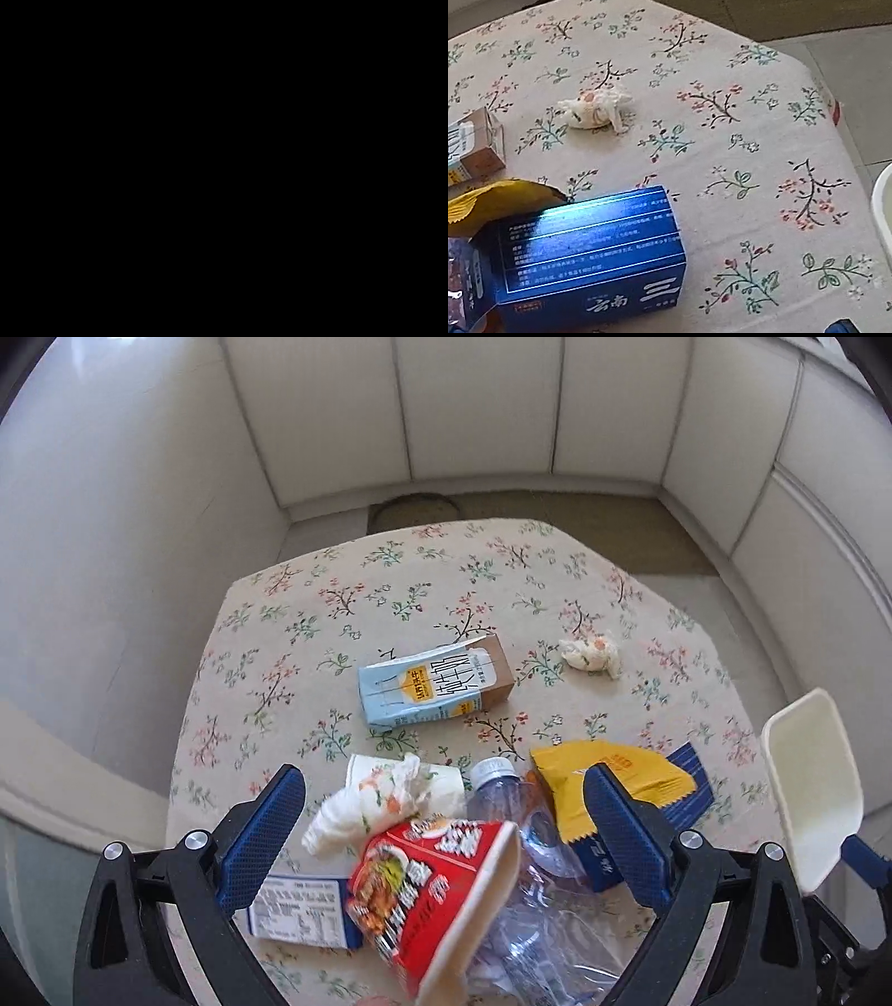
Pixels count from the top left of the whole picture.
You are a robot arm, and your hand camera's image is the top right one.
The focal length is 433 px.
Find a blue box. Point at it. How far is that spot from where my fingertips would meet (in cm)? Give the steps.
Where the fingertips would meet: at (651, 328), depth ≈ 12.9 cm
Blue box: at (586, 264), depth ≈ 22.7 cm
Ahead = object depth − fingertip depth = 22.7 − 12.9 = 9.8 cm
Right of the fingertips ≈ -3.3 cm
Down from the fingertips ≈ -0.7 cm
Straight-line distance = √(ahead² + right² + down²) = √(9.8² + (-3.3)² + (-0.7)²) = 10.4 cm
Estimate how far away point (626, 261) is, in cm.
23.0
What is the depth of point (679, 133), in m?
0.331
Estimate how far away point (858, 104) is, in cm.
62.2
